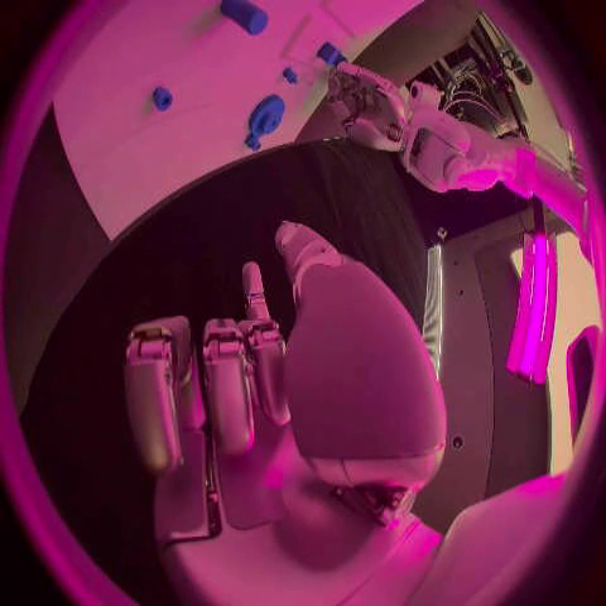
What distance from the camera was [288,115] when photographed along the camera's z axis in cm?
22.9

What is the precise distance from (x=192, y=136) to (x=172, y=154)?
2.8cm

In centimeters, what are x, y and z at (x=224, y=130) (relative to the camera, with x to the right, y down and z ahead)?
(-9.6, -17.8, 16.3)

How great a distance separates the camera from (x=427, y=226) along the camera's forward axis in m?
2.129

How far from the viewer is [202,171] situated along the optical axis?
7.75 inches

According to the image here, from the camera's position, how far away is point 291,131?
0.932 feet

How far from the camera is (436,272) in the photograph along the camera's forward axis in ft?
5.939

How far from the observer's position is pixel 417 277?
160.1cm

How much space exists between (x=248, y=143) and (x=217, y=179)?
0.072 meters

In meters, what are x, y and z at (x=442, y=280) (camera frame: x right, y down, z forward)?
(1.787, -0.219, 1.665)

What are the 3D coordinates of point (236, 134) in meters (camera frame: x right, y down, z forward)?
(-0.089, -0.192, 0.187)

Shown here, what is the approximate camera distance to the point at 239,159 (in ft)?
0.806

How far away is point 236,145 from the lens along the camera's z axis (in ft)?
0.686

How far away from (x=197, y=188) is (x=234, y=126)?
0.098 meters

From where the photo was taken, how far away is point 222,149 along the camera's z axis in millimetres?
193
